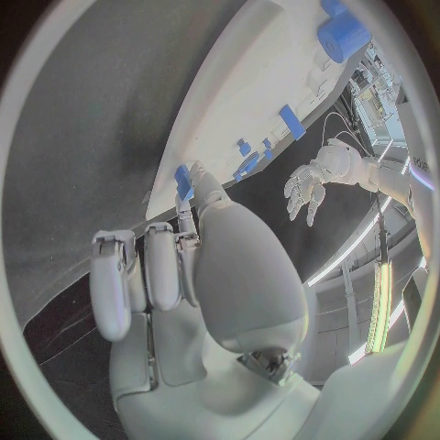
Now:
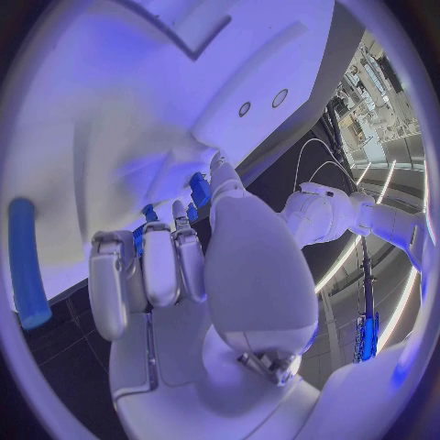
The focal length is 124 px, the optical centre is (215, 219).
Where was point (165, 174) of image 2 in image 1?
[282, 122]
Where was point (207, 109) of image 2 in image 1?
[302, 101]
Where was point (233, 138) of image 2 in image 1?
[301, 112]
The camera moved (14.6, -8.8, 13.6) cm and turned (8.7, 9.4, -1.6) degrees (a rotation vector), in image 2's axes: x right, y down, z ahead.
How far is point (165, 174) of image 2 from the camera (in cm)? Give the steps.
In image 1: (282, 122)
Lens distortion: too large to triangulate
Depth by eye ≈ 10.0 cm
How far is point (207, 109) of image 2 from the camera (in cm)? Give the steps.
In image 1: (302, 101)
Lens distortion: too large to triangulate
Depth by eye ≈ 7.4 cm
